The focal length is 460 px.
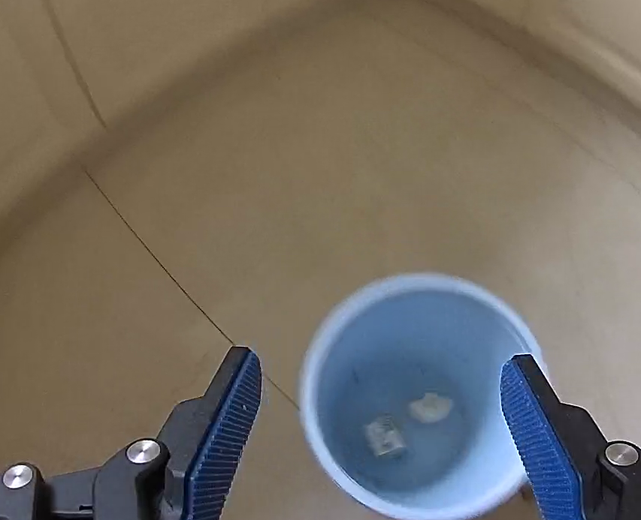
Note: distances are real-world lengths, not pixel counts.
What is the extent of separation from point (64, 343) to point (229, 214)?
21.3 centimetres

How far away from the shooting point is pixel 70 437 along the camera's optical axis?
0.36 m

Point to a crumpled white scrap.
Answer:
(430, 407)

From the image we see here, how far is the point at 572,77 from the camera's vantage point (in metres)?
0.57

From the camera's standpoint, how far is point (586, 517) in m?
0.06

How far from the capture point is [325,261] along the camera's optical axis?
0.44 metres

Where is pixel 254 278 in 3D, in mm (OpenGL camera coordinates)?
(-62, -18, -432)

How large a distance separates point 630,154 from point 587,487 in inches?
24.03

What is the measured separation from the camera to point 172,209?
465 millimetres

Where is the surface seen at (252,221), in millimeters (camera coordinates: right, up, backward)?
(-67, 37, -459)

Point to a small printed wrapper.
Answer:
(385,437)

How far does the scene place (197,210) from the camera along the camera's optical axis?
0.46 meters

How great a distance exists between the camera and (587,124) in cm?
53.7

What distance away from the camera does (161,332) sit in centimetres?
40.9

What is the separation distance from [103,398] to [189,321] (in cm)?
11.0

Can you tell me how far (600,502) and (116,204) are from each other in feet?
1.63
